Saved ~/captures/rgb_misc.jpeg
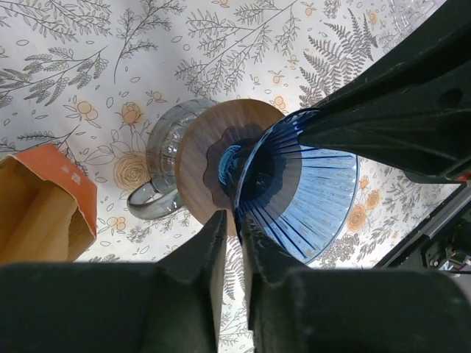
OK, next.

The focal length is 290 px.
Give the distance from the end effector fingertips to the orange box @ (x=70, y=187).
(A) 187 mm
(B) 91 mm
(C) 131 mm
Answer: (B)
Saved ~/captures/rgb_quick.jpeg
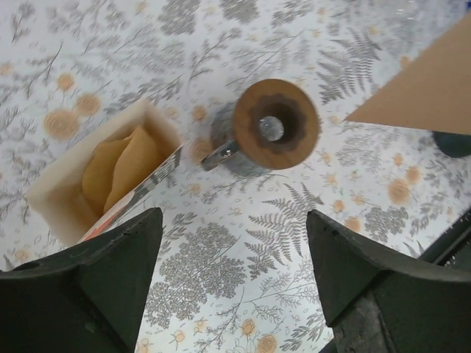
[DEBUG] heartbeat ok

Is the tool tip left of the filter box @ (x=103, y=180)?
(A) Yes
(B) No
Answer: (B)
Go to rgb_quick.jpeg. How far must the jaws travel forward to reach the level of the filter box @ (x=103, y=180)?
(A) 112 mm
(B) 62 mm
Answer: (A)
